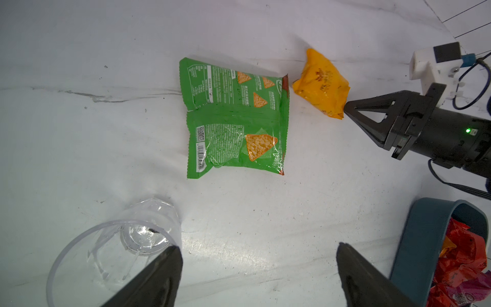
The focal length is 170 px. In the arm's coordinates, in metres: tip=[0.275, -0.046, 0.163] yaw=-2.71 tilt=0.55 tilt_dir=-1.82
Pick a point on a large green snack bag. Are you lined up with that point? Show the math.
Large green snack bag: at (237, 130)
Spot straight below the gripper: (211, 187)
Error right in the picture ≈ 0.025 m
Error up in the picture ≈ 0.070 m
Picture right, in the arm's axes = (cos(yaw), sin(yaw)) = (cos(-2.71), sin(-2.71)) = (-0.908, -0.418)
Picture up, in the arm's axes = (-sin(yaw), cos(yaw)) = (0.418, -0.908)
Move = error right * picture right + error up * picture up = 0.025 * (-0.908, -0.418) + 0.070 * (0.418, -0.908) = (0.007, -0.074) m
Target = tip + move = (0.275, -0.046) + (0.007, -0.074) = (0.282, -0.120) m
Length of the move = sqrt(0.007^2 + (-0.074)^2) = 0.074 m
Lined up (within 0.02 m)? 0.074 >= 0.02, so no
